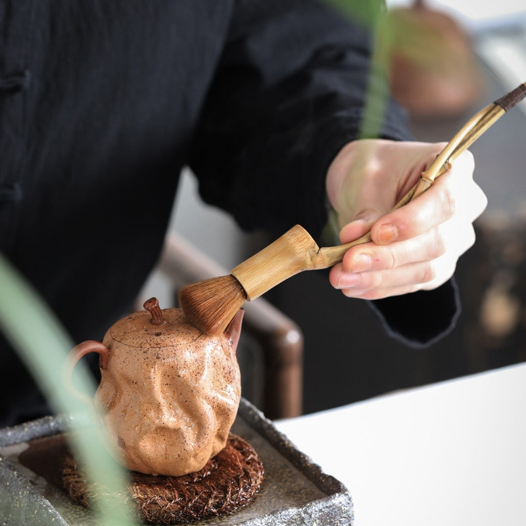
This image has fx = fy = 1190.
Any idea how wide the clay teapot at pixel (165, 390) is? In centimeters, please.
Approximately 9.2 centimeters.
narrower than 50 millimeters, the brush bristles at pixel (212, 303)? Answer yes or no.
Yes
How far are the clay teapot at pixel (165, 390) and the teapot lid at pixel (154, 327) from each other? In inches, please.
Somewhere around 1.4 inches.
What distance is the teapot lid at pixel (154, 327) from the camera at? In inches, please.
Around 25.3 inches.
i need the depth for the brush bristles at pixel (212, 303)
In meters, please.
0.623 meters or so.
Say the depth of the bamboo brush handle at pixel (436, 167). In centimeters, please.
65.7 centimeters, roughly.
